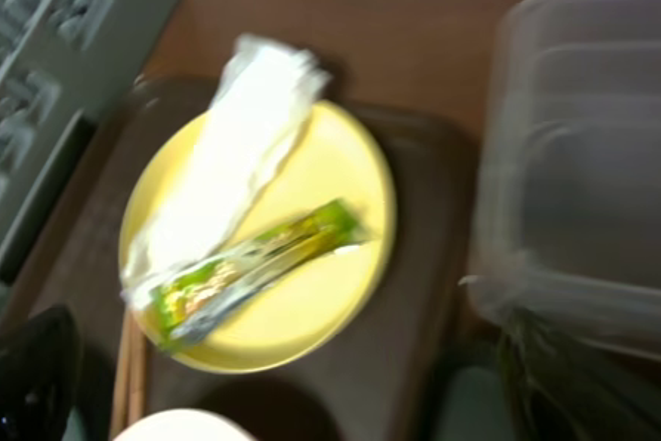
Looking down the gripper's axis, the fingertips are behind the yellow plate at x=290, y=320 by 15 cm.
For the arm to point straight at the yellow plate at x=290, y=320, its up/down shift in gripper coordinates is 13 cm down.
